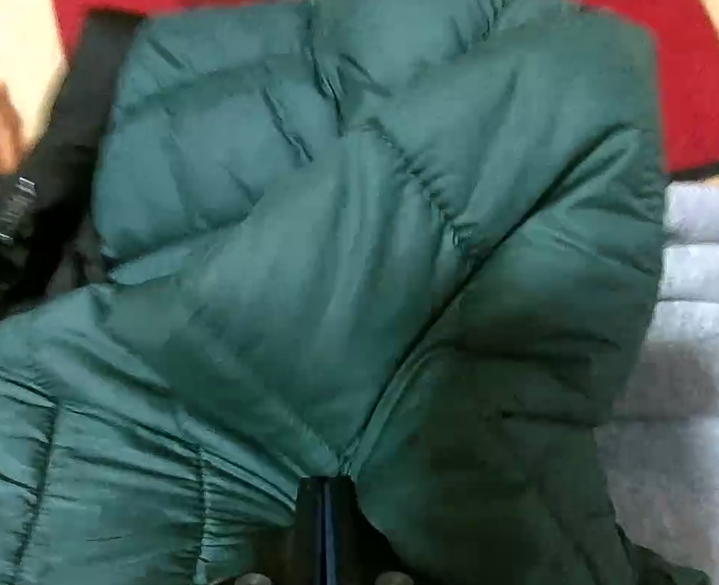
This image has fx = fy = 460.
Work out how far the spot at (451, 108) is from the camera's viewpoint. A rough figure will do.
12cm
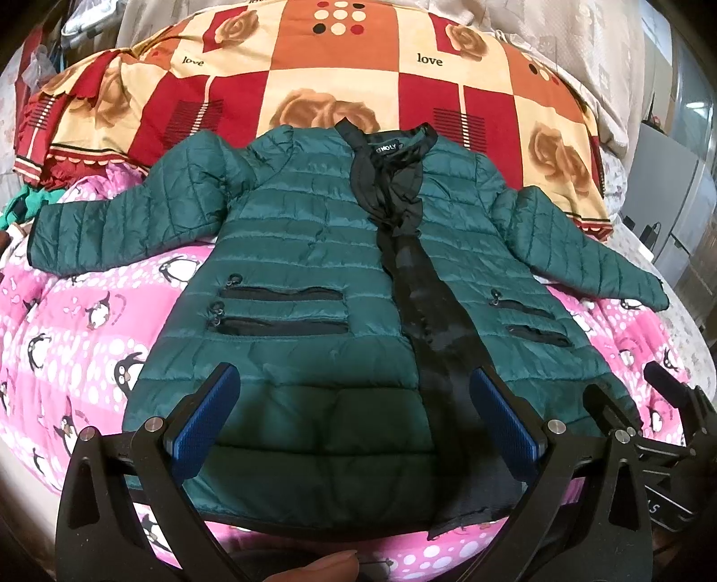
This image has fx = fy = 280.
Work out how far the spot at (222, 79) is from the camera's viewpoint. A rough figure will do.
40cm
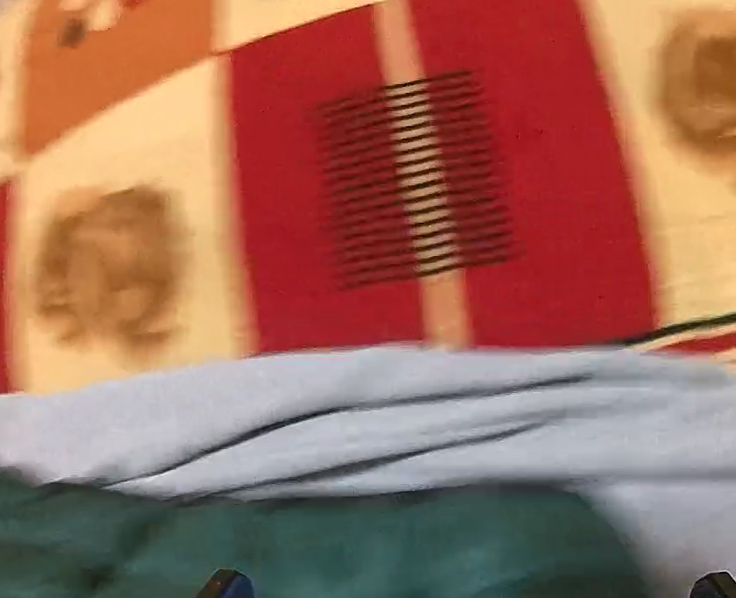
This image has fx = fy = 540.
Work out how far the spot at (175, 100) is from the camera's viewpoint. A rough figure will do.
40cm
